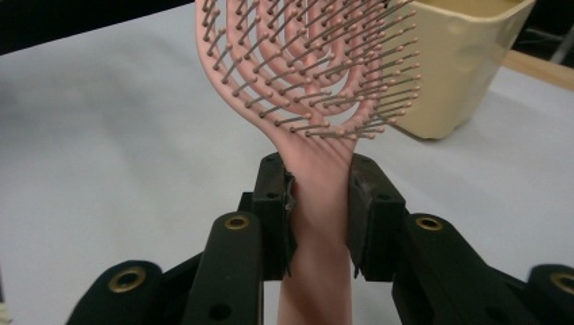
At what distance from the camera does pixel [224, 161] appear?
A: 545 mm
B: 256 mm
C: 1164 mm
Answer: B
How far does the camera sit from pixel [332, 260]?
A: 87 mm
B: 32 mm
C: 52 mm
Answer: A
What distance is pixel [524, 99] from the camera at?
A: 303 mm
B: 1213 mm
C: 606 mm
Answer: A
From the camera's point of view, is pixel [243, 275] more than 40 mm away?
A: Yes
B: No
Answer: A
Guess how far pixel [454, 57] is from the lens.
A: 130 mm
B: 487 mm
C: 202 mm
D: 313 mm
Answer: C
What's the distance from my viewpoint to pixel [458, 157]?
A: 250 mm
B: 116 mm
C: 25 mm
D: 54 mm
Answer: A
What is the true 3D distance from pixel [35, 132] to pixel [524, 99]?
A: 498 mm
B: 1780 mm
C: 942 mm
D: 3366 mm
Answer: A
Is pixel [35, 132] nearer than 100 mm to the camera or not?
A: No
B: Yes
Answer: A
